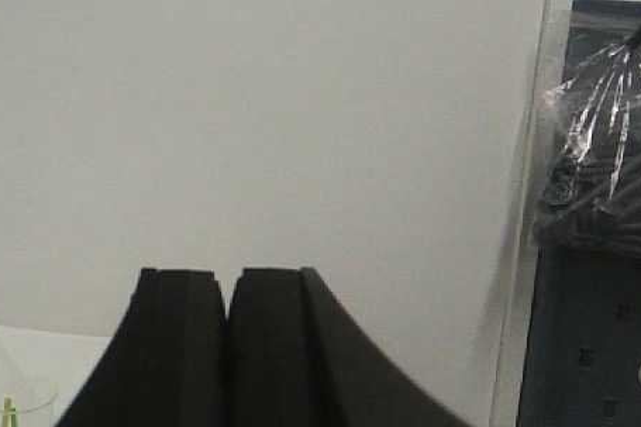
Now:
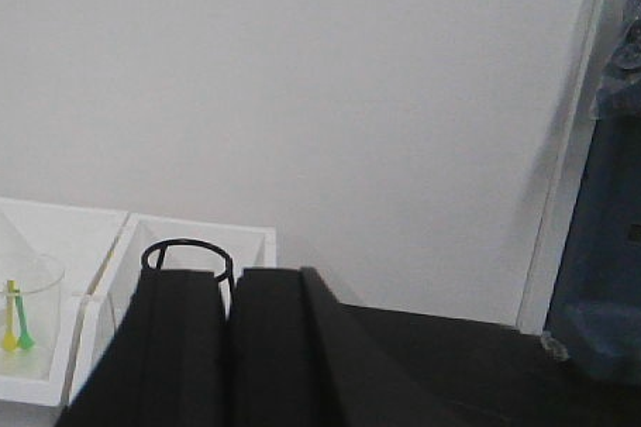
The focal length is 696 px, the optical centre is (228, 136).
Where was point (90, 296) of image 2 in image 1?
hidden
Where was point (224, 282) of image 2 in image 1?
hidden
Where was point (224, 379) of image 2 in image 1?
on the gripper
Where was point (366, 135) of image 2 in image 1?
[336, 266]
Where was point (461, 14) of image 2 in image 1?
[412, 158]
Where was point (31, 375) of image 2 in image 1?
out of view
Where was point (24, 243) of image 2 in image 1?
[17, 370]
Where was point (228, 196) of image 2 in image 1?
hidden
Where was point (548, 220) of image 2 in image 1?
[506, 346]
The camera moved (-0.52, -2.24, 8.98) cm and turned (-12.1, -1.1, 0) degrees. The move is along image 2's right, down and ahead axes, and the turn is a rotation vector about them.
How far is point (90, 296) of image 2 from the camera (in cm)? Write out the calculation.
Same point in image 1: hidden, so can't triangulate
Estimated depth: about 57.3 cm
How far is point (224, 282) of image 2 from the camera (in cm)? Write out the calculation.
Same point in image 1: hidden, so can't triangulate
Estimated depth: about 63.7 cm
